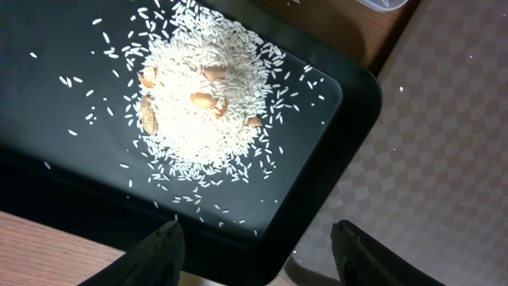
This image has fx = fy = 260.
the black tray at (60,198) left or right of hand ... left
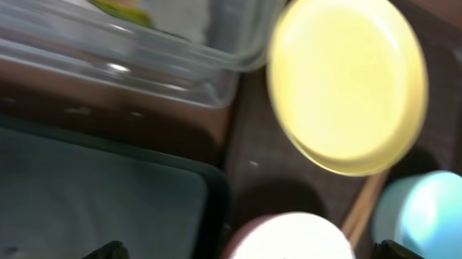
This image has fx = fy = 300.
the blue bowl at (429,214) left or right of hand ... right
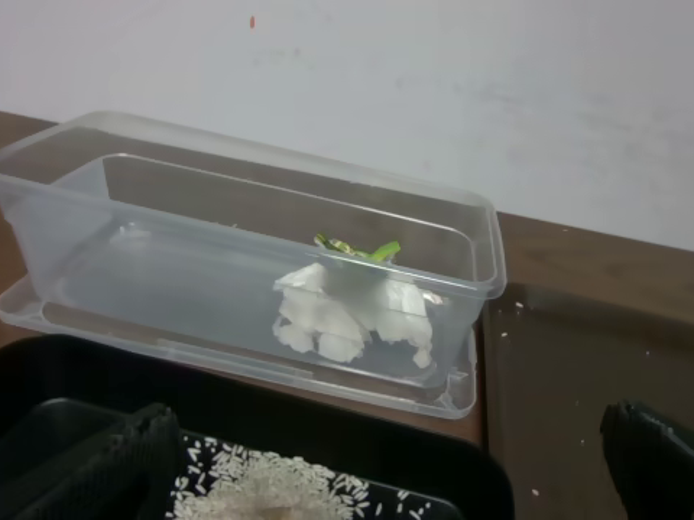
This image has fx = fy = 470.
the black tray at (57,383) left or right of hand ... left
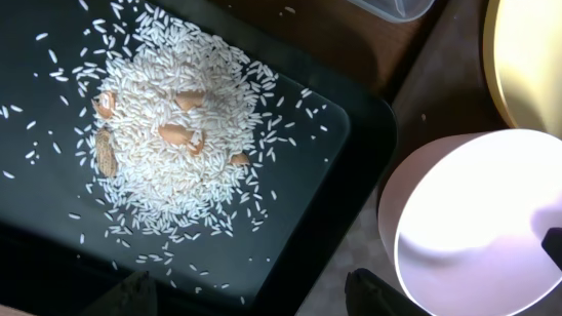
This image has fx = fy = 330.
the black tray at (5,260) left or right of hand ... left
